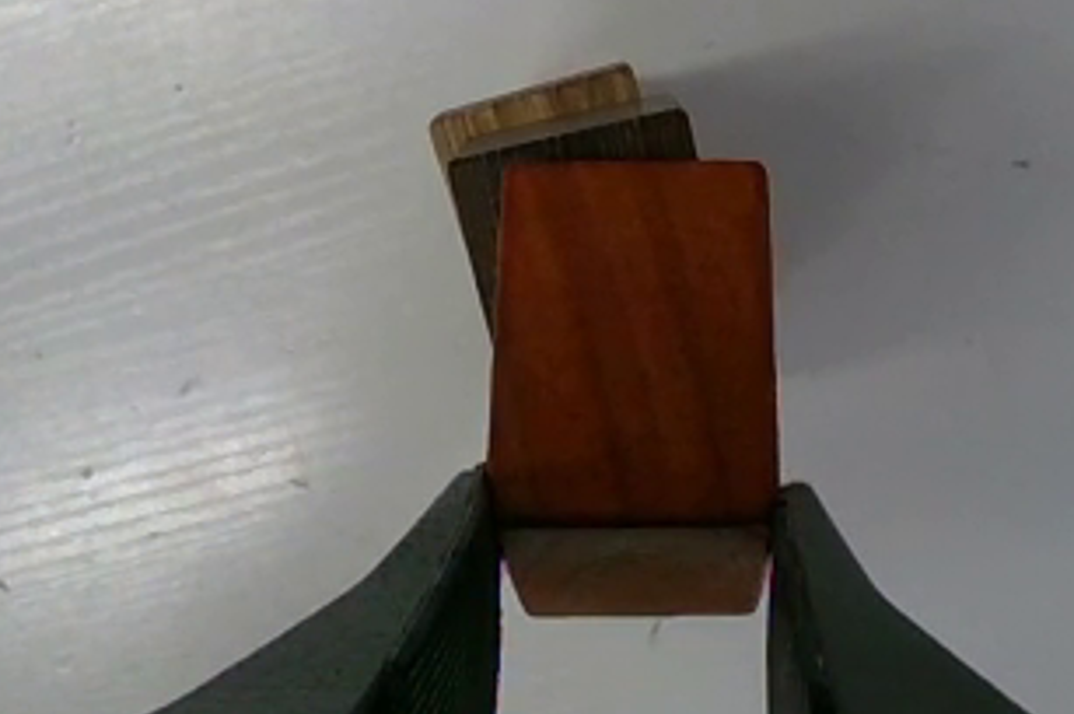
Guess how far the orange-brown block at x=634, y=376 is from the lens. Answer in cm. About 15.6 cm from the camera.
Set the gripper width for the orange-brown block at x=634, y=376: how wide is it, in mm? 32 mm or so.
